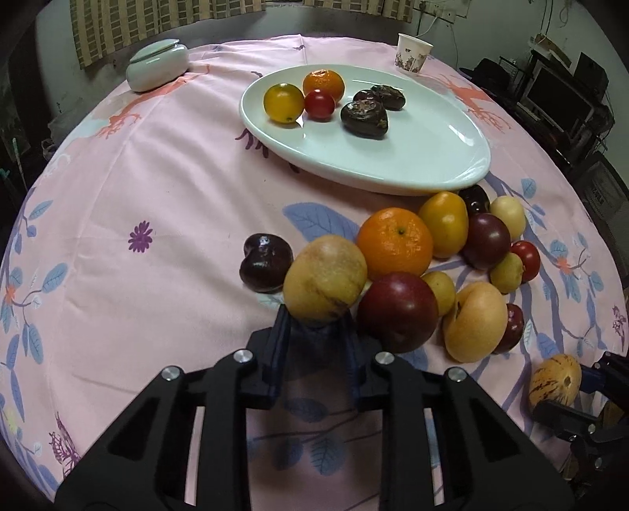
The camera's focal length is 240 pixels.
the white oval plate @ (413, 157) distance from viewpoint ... 0.199 m
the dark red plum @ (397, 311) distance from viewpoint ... 0.092 m
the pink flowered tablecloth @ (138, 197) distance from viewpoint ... 0.164 m
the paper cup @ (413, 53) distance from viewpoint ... 0.317 m
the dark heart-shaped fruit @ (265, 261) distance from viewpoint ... 0.120 m
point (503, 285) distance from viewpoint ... 0.130 m
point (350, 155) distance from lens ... 0.190 m
